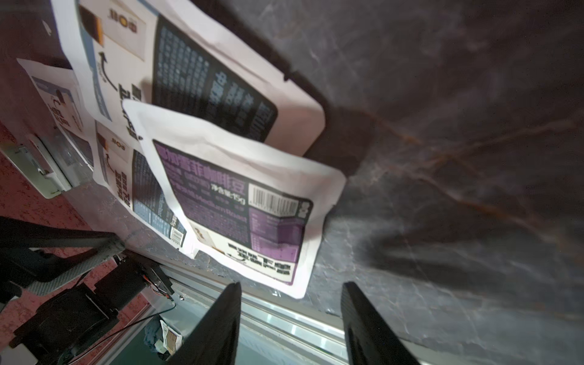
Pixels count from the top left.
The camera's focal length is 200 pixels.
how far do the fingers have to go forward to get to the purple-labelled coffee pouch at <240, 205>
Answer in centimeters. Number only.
1.7

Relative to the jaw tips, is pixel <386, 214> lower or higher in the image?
higher

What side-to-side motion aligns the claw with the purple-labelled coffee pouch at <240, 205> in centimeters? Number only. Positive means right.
-2.3

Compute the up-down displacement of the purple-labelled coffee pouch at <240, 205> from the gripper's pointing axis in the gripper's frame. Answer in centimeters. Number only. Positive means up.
3.5

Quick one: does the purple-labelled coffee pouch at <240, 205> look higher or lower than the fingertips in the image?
higher

